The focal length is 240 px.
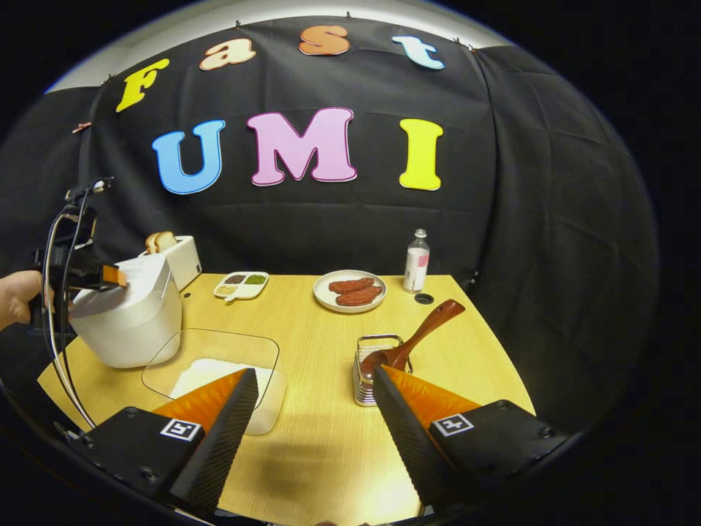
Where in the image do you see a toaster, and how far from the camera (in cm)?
(181, 259), 59.5 cm

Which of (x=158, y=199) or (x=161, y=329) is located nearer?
(x=161, y=329)

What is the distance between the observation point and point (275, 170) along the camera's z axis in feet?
2.259

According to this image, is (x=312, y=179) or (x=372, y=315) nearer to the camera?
(x=372, y=315)

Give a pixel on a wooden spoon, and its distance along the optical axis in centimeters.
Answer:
(420, 332), 29.9 centimeters

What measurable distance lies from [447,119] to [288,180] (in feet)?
2.215

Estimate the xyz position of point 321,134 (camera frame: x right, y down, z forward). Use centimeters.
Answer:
(-7.6, -47.7, 65.9)

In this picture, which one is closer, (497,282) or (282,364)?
(282,364)

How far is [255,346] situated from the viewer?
1.190 ft

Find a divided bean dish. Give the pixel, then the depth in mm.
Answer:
[240,285], 644 mm

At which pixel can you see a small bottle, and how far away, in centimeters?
(417, 261), 61.0 centimeters

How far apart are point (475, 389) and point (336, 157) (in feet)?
2.602

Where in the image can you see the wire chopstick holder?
[364,391]

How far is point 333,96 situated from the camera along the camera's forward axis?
1.973 ft

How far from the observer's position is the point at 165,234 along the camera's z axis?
54.8 centimetres

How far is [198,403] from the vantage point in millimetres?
74

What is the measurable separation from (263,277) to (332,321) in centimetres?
31.2

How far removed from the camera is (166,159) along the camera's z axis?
0.582m

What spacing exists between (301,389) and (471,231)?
0.890 m

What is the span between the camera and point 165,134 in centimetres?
53.3

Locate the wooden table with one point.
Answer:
(311,446)

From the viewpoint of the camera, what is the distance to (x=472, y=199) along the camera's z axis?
0.824 m

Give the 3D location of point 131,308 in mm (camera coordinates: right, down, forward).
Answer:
(-365, 88, 258)
